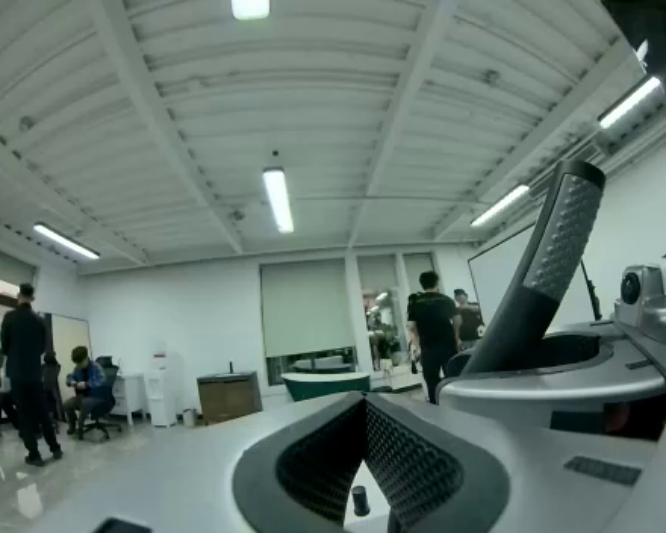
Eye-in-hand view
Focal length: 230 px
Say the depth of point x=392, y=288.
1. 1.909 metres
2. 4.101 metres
2
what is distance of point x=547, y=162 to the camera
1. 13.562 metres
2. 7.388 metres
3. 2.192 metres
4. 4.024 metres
3
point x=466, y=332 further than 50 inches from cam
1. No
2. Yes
2
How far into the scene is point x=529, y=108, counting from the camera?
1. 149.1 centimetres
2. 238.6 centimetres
1
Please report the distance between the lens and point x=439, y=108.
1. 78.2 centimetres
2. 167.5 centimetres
2
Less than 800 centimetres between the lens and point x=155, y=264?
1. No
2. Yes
2
